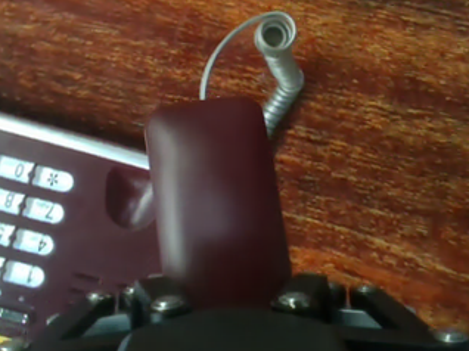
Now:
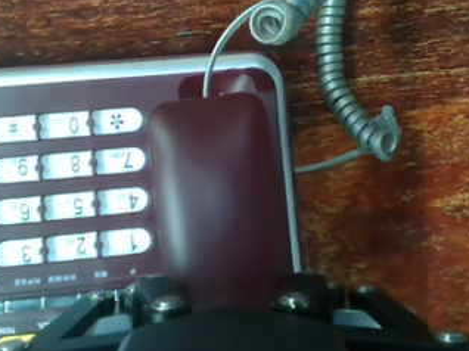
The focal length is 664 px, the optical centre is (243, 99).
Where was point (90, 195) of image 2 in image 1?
[11, 229]
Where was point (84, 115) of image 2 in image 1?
[30, 166]
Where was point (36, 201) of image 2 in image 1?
out of view
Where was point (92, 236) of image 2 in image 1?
[0, 261]
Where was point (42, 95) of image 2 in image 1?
[4, 140]
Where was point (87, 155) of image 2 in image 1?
[20, 197]
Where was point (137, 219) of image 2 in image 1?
[40, 259]
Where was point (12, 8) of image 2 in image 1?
[11, 58]
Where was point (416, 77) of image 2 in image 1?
[307, 222]
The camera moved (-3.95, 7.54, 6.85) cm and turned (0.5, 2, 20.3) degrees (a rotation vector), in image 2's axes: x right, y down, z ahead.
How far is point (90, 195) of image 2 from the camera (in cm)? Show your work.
Same point in image 1: (11, 229)
Lens distortion: small
With the camera's turn undone = (11, 229) rotated by (-0.5, -2, -20.3) degrees = (46, 314)
Shift in y = 314 - 195 = 119 px
Pixels from centre = 314 - 99 = 215 px
Depth = (focal length × move down - pixels from centre × move ahead) / shift = (664 × 7.54 - 215 × 6.85) / 119 = (5006.56 - 1472.75) / 119 = 3533.81 / 119 = 29.7 cm
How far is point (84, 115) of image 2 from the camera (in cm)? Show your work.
Same point in image 1: (30, 166)
Lens distortion: small
With the camera's turn undone = (30, 166) rotated by (-0.5, -2, -20.3) degrees = (42, 247)
Shift in y = 247 - 115 = 132 px
Pixels from centre = 247 - 99 = 148 px
Depth = (focal length × move down - pixels from centre × move ahead) / shift = (664 × 7.54 - 148 × 6.85) / 132 = (5006.56 - 1013.8) / 132 = 3992.76 / 132 = 30.2 cm
